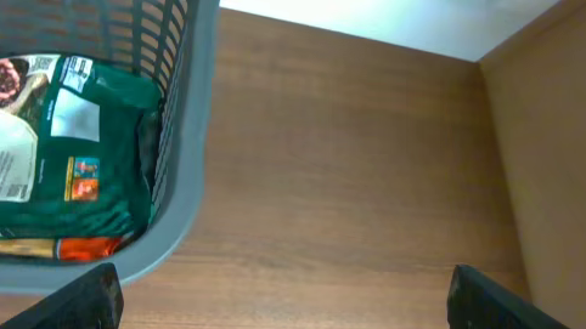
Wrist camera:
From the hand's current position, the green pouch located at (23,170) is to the left.
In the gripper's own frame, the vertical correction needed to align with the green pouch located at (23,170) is 10.9 cm down.
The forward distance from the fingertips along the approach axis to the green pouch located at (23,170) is 25.2 cm.
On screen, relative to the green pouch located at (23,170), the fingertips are lower.
